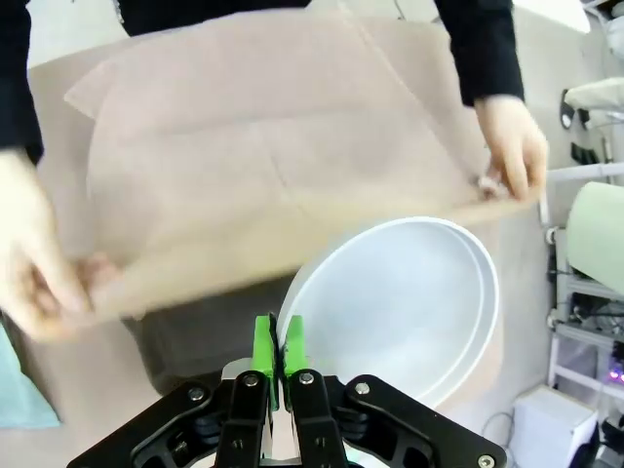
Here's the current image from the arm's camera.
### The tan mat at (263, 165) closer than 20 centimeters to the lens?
nope

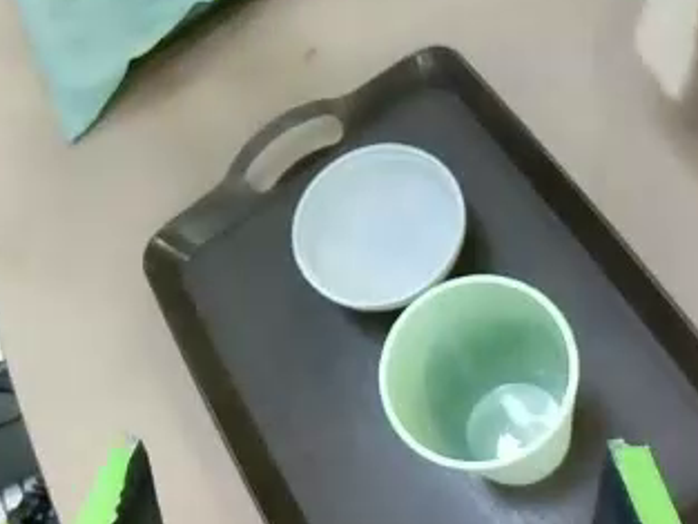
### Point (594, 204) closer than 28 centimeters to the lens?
nope

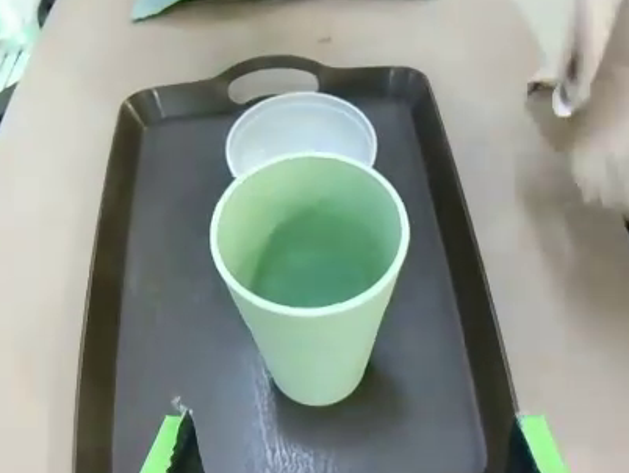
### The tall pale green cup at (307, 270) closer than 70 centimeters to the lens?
yep

